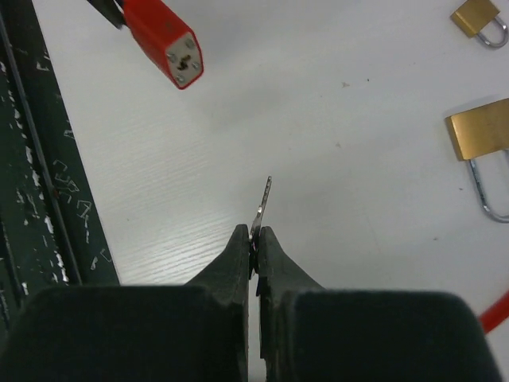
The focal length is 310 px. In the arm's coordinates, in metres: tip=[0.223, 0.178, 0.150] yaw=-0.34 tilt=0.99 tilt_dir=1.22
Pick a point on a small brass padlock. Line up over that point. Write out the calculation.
Small brass padlock: pixel (474, 15)
Where the gripper would land: (254, 232)
Offset right in the picture ≈ 0.218 m
Offset up in the picture ≈ 0.213 m
Picture right, in the arm's axes = (cos(yaw), sin(yaw)) = (cos(-0.34), sin(-0.34)) = (0.943, -0.333)
Picture up, in the arm's axes = (-sin(yaw), cos(yaw)) = (0.333, 0.943)
Move = offset right · picture right + offset up · picture up = 0.218 · (0.943, -0.333) + 0.213 · (0.333, 0.943) = (0.277, 0.128) m
Target = tip + move = (0.223, 0.178) + (0.277, 0.128) = (0.500, 0.306) m
Distance to move = √(0.277² + 0.128²) = 0.305 m
Already lined up (within 0.02 m)? 0.305 ≥ 0.02, so no
